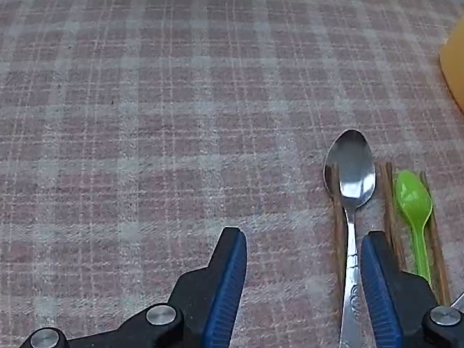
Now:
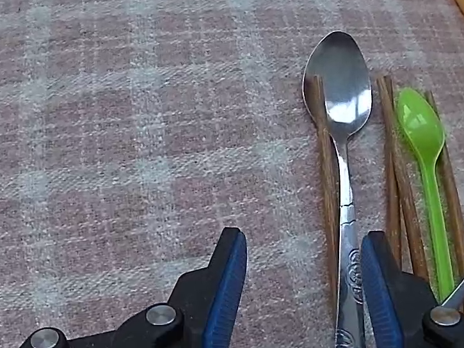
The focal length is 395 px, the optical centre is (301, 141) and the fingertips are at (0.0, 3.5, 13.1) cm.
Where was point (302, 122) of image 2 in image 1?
[322, 197]
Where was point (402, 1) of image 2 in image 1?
[405, 99]
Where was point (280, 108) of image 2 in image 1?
[306, 187]
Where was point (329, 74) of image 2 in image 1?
[343, 162]
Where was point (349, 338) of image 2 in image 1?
[349, 346]
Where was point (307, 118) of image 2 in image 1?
[326, 194]
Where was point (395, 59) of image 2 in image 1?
[396, 148]
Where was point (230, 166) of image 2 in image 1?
[270, 226]
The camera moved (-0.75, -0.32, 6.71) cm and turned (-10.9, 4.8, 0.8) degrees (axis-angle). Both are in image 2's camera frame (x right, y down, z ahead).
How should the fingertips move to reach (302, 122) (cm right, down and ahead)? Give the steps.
In image 1: (322, 197)
Lens distortion: small
With the camera's turn undone = (322, 197) rotated by (10.9, -4.8, -0.8) degrees = (289, 121)
Shift in x = 289 - 302 = -13 px
Pixels from centre = 289 - 301 = -12 px
Depth = (focal length × move right - pixels from centre × move ahead) / shift = (395 × (-0.75) - (-12) × 6.71) / (-13) = (-296.25 - (-80.52)) / (-13) = -215.73 / (-13) = 16.6 cm
Right of the camera = (x - centre x) × depth / focal length = (302 - 301) × 16.6 / 395 = 0.0 cm
Down from the camera = (y - centre y) × depth / focal length = (122 - 141) × 16.6 / 395 = -0.8 cm
From the fingertips = (right, down, depth) - fingertips = (0.0, -0.8, 16.6) - (0.0, 3.5, 13.1) = (0.0, -4.3, 3.5) cm
Would closing now pinch that exact spot? no
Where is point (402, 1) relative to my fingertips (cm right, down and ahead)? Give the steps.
In image 1: (405, 99)
Lens distortion: too large to triangulate
Depth ≈ 23.1 cm
Right of the camera ≈ 6.3 cm
Down from the camera ≈ -8.8 cm
From the fingertips = (right, down, depth) - fingertips = (6.3, -8.8, 23.1) - (0.0, 3.5, 13.1) = (6.3, -12.3, 10.0) cm
Would closing now pinch that exact spot? no
